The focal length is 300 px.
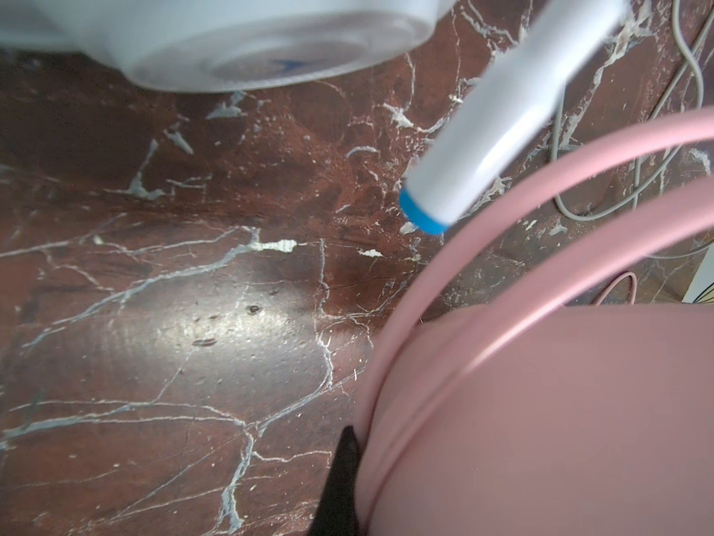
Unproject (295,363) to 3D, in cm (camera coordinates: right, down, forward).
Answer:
(-3.5, 5.2, 17.5)

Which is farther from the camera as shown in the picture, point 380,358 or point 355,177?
point 355,177

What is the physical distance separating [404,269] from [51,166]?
0.524 ft

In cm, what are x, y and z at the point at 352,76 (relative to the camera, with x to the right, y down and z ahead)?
(-0.2, -8.0, 13.4)

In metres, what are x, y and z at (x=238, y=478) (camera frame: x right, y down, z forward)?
(-0.072, 0.119, 0.185)

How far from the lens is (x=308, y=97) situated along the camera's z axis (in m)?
0.129

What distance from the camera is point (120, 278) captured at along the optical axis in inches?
4.78

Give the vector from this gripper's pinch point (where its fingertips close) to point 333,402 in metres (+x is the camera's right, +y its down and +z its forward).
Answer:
(-0.017, 0.032, 0.105)

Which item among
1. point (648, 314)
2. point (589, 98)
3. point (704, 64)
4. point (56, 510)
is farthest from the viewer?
point (704, 64)

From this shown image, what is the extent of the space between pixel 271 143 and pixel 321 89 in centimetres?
3.1

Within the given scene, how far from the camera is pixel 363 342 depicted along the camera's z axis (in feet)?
0.635

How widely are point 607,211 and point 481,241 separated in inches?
11.28

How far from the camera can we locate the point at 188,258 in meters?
0.130

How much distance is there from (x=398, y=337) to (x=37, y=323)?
13.5cm

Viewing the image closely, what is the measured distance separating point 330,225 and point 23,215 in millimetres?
110

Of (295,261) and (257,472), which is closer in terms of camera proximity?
(295,261)

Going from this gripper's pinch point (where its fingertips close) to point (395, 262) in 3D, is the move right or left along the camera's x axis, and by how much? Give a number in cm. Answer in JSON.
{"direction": "right", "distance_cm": 2.2}

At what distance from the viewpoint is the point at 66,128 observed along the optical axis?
100 mm

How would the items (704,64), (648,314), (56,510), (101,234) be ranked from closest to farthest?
1. (648,314)
2. (101,234)
3. (56,510)
4. (704,64)

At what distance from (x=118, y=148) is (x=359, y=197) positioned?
0.098 m

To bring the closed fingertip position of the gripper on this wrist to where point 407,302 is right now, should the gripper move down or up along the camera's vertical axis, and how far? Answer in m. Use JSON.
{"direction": "up", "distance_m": 0.043}

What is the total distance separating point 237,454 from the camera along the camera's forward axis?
0.586 feet

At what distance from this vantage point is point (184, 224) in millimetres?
125

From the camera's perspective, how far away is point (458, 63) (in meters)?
0.155

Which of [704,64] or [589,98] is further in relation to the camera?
[704,64]

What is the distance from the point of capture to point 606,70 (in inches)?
8.22

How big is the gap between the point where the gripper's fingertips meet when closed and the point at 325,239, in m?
0.091
